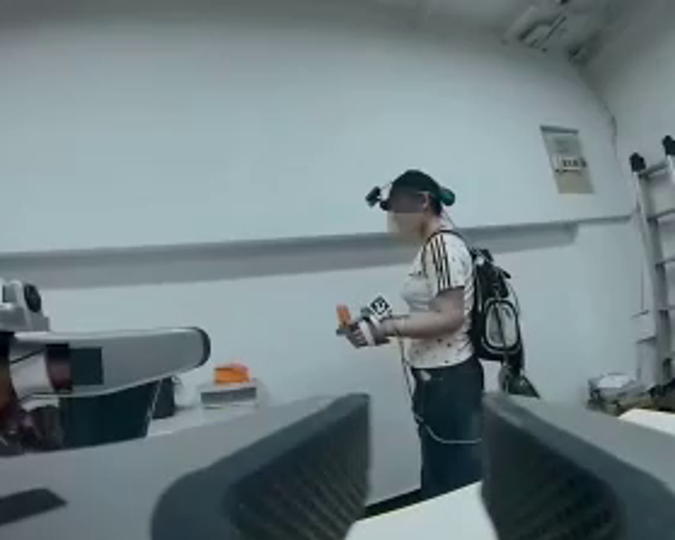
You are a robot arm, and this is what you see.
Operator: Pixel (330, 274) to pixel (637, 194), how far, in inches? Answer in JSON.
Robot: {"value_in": 94.4}
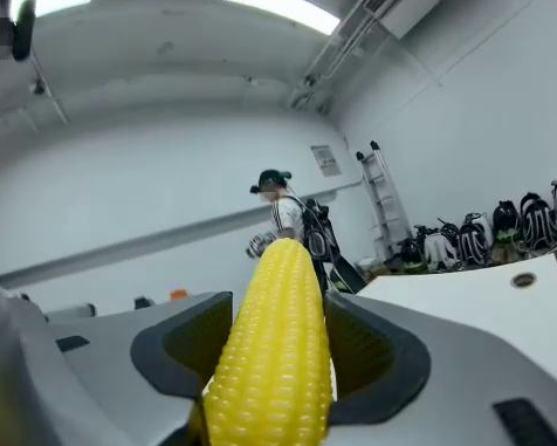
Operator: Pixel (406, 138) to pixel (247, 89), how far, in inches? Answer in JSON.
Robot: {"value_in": 89.6}
